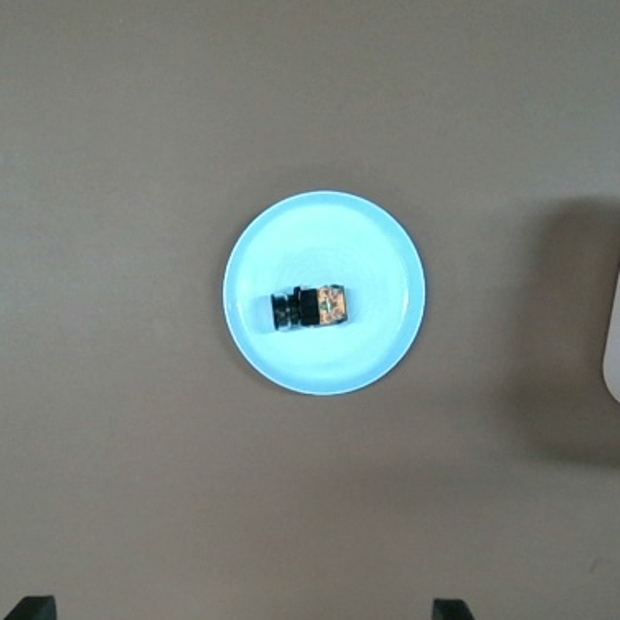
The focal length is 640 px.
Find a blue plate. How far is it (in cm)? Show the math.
Pixel: (320, 238)
Edges: (323, 192), (323, 394)
Apparent size = 394 - 192 = 202 px
Physical size ≈ 18.6 cm
Distance = focal length · physical size / apparent size = 640 · 18.6 / 202 = 58.9 cm
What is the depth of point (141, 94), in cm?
57.9
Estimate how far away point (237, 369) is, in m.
0.611
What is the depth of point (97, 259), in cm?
59.5
